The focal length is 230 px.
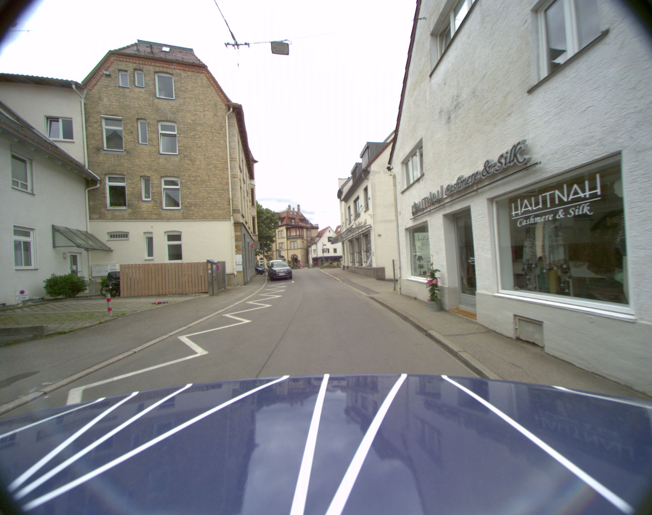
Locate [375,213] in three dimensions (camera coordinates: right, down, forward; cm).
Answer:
(314, -301, 1487)

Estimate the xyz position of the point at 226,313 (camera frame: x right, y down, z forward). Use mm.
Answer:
(-3440, 1816, 7826)

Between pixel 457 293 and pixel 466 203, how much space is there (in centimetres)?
211

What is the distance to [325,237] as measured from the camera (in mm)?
56728

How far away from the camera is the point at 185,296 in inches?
432

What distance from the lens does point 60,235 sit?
1070 cm

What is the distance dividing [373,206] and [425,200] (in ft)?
29.6

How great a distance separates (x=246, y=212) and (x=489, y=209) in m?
18.9

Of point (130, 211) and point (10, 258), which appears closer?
point (10, 258)

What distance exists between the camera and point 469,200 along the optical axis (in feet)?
14.1

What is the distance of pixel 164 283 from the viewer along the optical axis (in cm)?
1078

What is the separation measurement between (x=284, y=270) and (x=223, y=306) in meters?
10.1

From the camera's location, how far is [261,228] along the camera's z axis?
38178 mm

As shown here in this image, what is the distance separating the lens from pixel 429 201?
225 inches

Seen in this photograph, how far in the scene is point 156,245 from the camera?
44.8ft

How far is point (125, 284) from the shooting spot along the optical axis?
10381 millimetres

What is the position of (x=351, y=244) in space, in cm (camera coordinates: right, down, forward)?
(236, -147, 2213)

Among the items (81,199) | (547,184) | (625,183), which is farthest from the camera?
(81,199)

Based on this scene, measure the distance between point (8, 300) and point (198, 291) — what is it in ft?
20.6

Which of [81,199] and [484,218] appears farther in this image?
[81,199]

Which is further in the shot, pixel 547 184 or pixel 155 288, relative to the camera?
pixel 155 288

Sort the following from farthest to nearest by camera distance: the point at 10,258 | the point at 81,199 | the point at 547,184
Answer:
the point at 81,199 → the point at 10,258 → the point at 547,184

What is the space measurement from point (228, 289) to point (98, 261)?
7.25m
